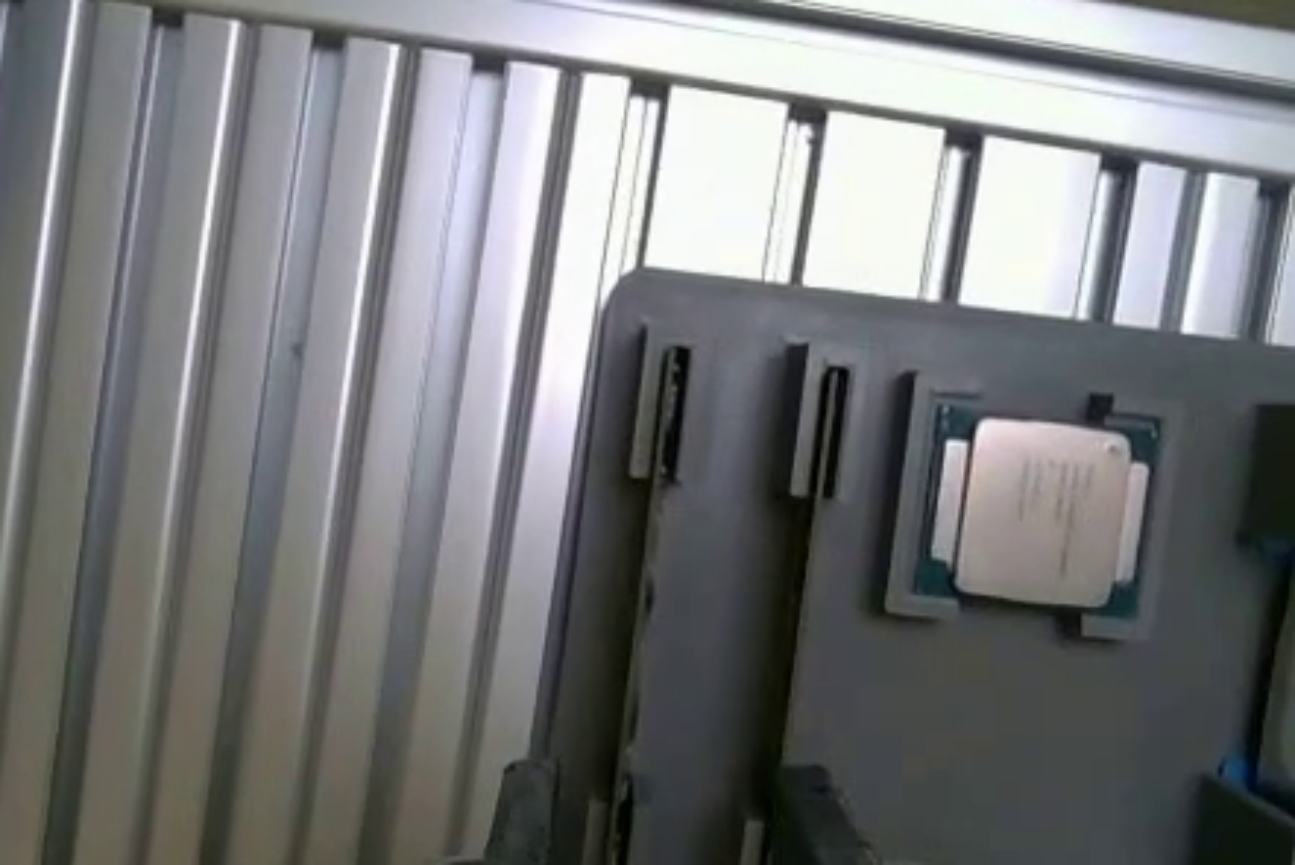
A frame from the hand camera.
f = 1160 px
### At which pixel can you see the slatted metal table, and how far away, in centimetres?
(224, 626), 28.8 cm

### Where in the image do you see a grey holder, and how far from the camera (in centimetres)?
(1018, 778), 28.4 cm

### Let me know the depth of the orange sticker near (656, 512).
I can't see the orange sticker here.

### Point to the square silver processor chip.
(1050, 508)

